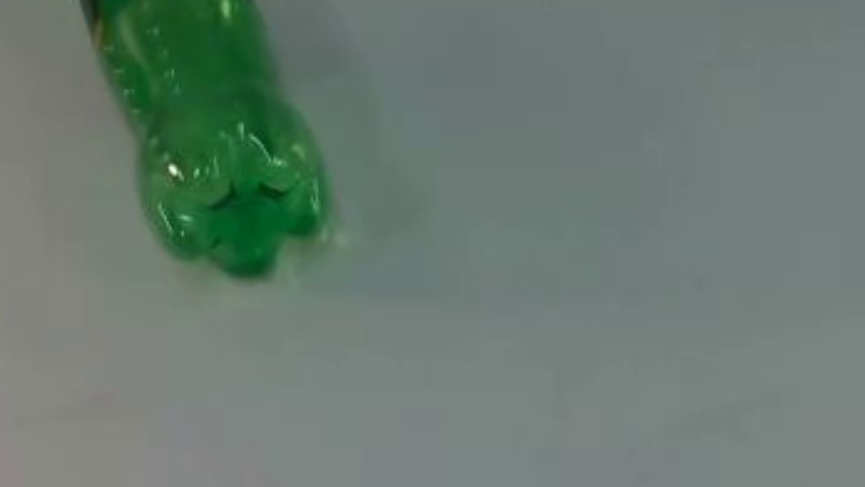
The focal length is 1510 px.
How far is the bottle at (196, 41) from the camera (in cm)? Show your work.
Physical span ≈ 5.8 cm
Edge pixels: (104, 72), (260, 20)
Apparent span = √((260 - 104)² + (72 - 20)²) = 164 px
Depth = focal length × physical span / apparent span = 1510 × 5.8 / 164 = 53.4 cm
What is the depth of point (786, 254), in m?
0.528
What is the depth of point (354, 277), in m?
0.529
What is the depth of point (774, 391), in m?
0.491
